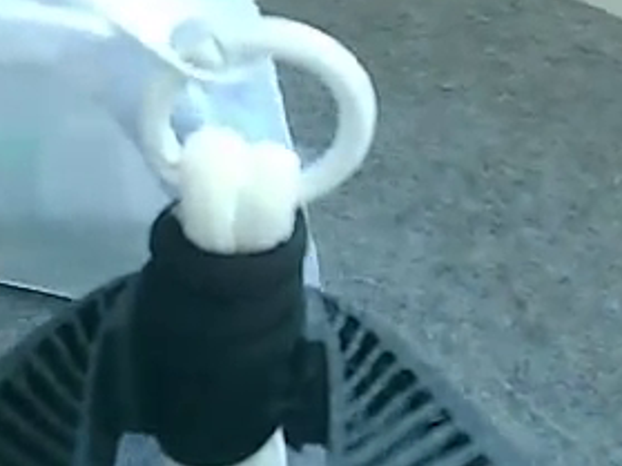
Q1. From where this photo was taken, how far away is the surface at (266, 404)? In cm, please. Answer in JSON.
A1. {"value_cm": 11.5}

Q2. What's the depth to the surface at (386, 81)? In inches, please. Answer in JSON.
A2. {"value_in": 15.9}

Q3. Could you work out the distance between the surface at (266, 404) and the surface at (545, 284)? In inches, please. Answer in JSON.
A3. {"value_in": 8.7}

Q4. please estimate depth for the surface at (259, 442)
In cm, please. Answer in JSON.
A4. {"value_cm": 11.9}

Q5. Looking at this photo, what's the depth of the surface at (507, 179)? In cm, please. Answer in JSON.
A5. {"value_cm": 36.4}

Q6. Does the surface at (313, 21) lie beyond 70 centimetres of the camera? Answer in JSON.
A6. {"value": false}

